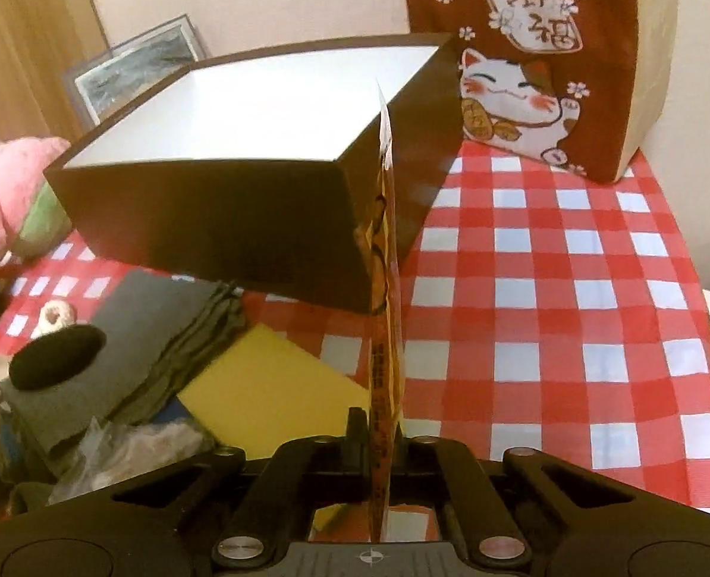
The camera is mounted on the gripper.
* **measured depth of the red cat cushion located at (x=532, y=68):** 33 centimetres.
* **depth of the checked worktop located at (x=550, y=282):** 29 centimetres.
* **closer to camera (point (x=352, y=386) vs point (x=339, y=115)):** Point (x=352, y=386).
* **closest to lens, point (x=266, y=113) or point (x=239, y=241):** Point (x=239, y=241).
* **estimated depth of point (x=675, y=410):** 20 centimetres.
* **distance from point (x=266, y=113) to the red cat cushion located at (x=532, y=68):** 28 centimetres.
